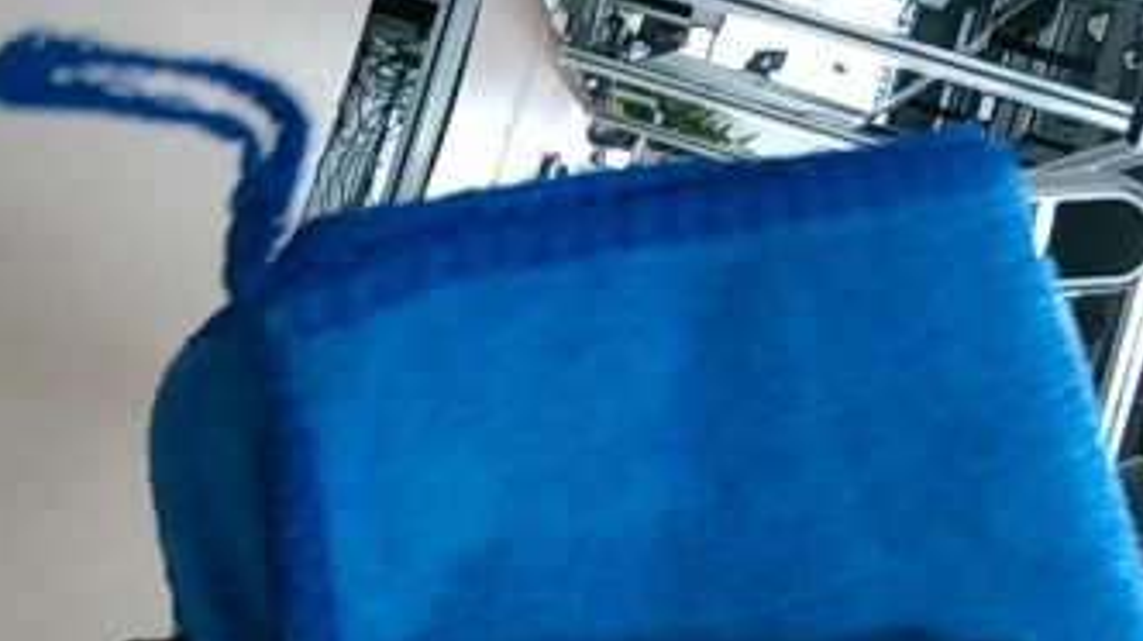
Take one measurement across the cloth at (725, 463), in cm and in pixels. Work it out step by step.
Real size ≈ 10.8 cm
Opposite edges: (173, 606), (1086, 371)
Size in pixels = sqrt((1086 - 173)^2 + (606 - 371)^2) = 943 px
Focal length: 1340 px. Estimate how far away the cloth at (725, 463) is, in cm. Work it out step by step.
Depth = focal length * real size / size in pixels = 1340 * 10.8 / 943 = 15.3 cm
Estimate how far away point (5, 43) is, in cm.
75.3
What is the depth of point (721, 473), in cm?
15.1
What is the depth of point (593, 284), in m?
0.151
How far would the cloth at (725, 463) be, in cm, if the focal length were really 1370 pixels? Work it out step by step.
Depth = focal length * real size / size in pixels = 1370 * 10.8 / 943 = 15.7 cm
